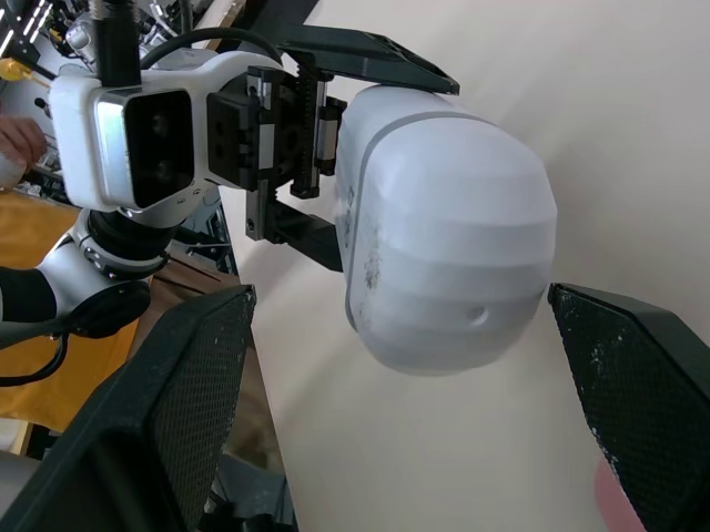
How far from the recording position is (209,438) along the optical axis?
0.073m

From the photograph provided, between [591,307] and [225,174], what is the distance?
14.3cm

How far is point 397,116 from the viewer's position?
0.110 m

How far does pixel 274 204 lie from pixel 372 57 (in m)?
0.076

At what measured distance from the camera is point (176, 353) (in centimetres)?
6.4

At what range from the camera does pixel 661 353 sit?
6.5cm

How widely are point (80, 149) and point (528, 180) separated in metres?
0.139

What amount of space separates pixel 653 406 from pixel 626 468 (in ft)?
0.050

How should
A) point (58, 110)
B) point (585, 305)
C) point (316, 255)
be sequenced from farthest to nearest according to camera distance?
point (316, 255), point (58, 110), point (585, 305)

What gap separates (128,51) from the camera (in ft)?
0.454

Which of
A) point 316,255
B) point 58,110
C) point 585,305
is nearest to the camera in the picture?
point 585,305

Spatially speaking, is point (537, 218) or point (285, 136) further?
point (285, 136)

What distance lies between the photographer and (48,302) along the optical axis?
337 mm

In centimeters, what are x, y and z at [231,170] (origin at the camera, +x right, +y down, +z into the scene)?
(-5.0, -3.9, 17.2)

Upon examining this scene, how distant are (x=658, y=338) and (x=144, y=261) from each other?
0.345m

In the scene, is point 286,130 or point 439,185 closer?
point 439,185

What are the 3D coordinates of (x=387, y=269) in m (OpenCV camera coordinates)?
(0.006, 0.000, 0.091)

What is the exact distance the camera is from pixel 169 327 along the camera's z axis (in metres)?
0.071

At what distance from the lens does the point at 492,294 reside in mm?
89

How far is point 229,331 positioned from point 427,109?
0.239ft

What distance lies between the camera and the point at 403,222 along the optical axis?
0.087 meters

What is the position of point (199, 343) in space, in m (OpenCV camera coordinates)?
(-0.025, 0.012, 0.070)

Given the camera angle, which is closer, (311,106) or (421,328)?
(421,328)
